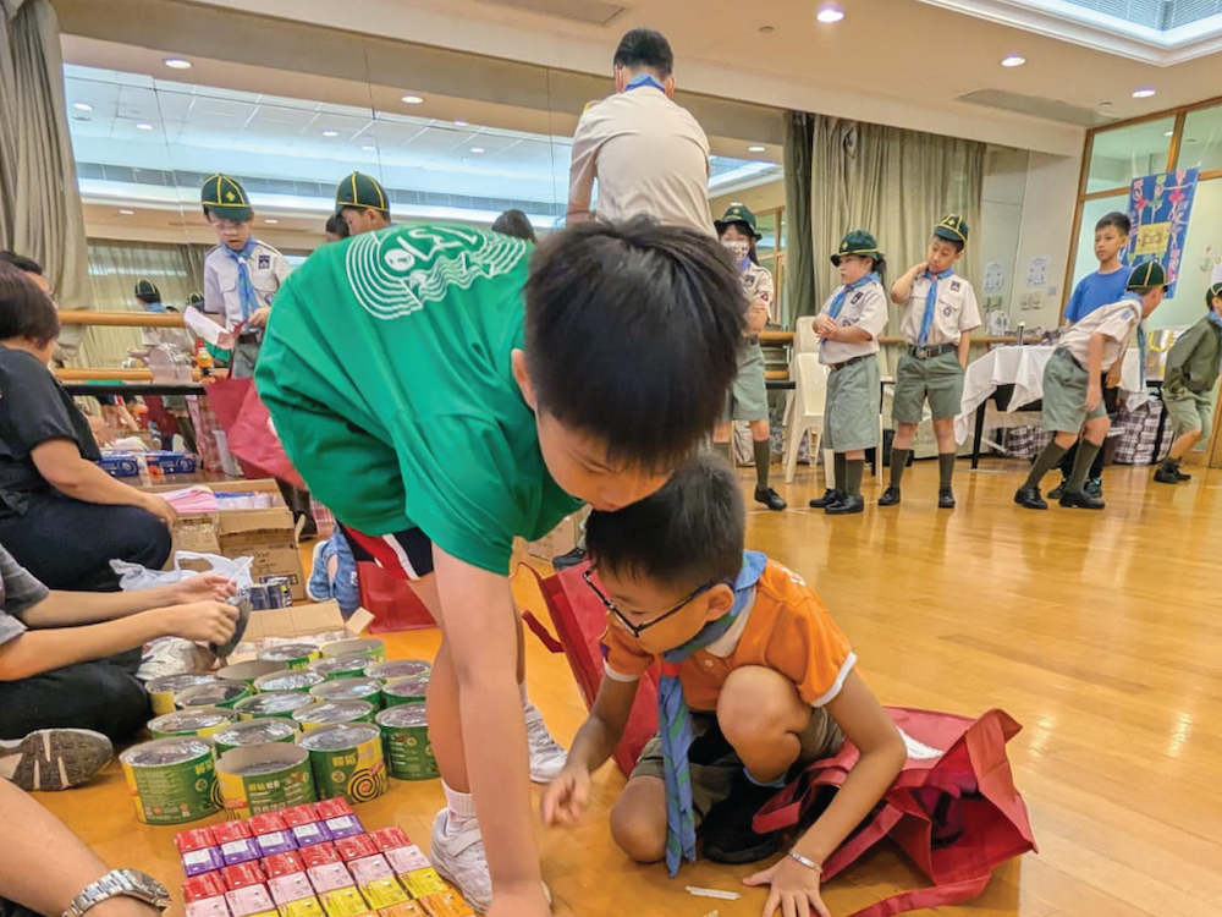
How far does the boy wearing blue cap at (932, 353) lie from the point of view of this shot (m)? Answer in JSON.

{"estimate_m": 3.71}

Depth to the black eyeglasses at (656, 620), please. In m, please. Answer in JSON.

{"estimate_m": 1.10}

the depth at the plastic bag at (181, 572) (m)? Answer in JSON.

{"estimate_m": 1.87}

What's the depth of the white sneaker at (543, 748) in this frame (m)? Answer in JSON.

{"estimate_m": 1.46}

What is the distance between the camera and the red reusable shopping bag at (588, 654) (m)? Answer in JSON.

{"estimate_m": 1.43}

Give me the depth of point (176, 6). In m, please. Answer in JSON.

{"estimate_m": 3.51}

